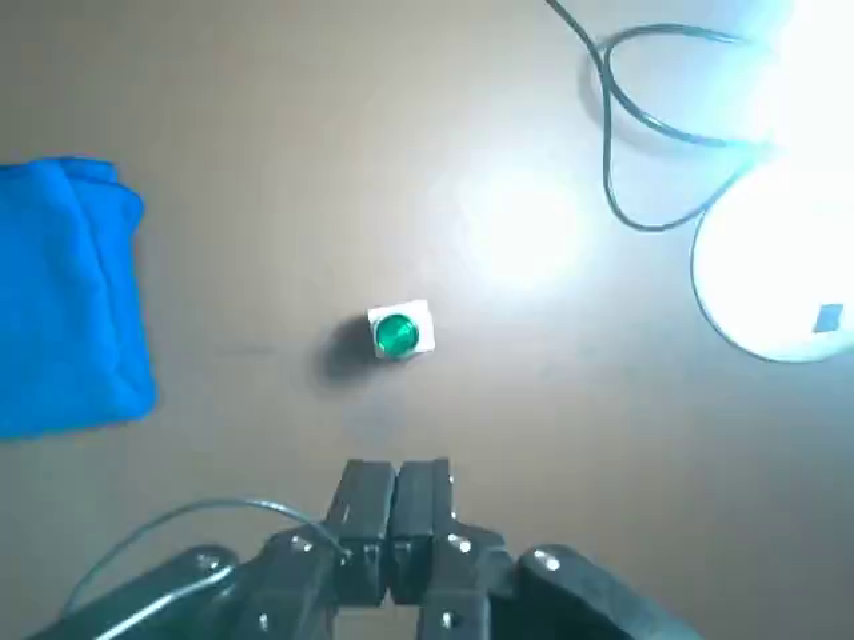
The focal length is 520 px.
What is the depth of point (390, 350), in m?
0.28
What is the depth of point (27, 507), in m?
0.37
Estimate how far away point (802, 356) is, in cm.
35.3
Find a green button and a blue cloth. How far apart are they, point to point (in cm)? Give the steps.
Green button: at (396, 335), depth ≈ 28.1 cm
Blue cloth: at (59, 294), depth ≈ 32.8 cm
Difference across the image ≈ 22.2 cm
Depth difference = 32.8 - 28.1 = 4.7 cm
Total distance = √(difference across the image² + depth difference²) = √(22.2² + 4.7²) = 22.7 cm
